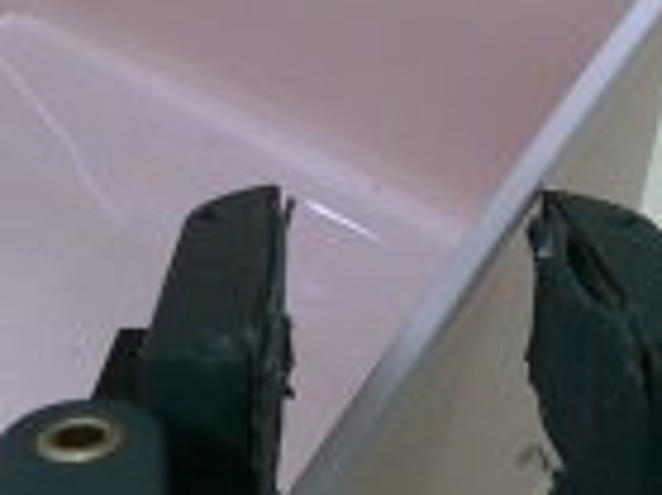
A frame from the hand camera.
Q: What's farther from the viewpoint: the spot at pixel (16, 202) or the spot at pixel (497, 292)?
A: the spot at pixel (16, 202)
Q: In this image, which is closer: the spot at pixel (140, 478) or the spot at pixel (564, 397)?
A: the spot at pixel (140, 478)
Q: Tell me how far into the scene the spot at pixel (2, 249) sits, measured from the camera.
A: 26.6 cm
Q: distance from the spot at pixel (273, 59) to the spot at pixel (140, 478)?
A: 19.7 cm
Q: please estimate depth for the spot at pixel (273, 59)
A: 25.4 cm
